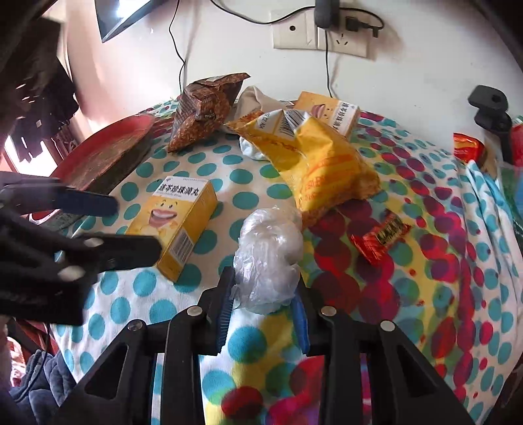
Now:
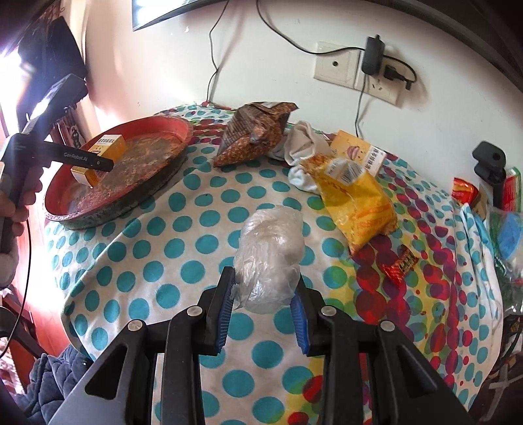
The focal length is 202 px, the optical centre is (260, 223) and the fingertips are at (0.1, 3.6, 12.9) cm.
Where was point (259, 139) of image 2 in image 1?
[200, 113]
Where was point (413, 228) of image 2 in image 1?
[404, 190]
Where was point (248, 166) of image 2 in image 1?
[204, 146]
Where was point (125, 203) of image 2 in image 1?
[83, 200]
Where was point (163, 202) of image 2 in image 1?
[116, 194]
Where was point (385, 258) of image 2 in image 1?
[360, 227]
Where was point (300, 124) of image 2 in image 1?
[248, 90]
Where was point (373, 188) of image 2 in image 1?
[320, 135]
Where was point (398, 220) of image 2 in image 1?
[381, 181]
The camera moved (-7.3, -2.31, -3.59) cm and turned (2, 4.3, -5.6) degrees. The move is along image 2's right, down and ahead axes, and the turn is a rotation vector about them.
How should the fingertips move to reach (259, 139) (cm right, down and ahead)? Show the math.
Same point in image 1: (200, 113)
Lens distortion: too large to triangulate
Depth by eye ≈ 24.6 cm
Right of the camera ≈ -0.2 cm
Down from the camera ≈ -10.9 cm
From the fingertips = (right, down, depth) − fingertips = (-0.2, -10.9, 24.6) − (0.1, 3.6, 12.9) = (-0.3, -14.5, 11.7) cm
Between the fingers? no
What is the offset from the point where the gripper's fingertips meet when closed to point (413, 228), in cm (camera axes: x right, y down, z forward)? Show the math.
Same point in image 1: (404, 190)
Lens distortion: too large to triangulate
Depth by eye ≈ 23.7 cm
Right of the camera ≈ 22.7 cm
Down from the camera ≈ 0.7 cm
From the fingertips = (right, down, depth) − fingertips = (22.7, 0.7, 23.7) − (0.1, 3.6, 12.9) = (22.6, -2.9, 10.8) cm
Between the fingers? no
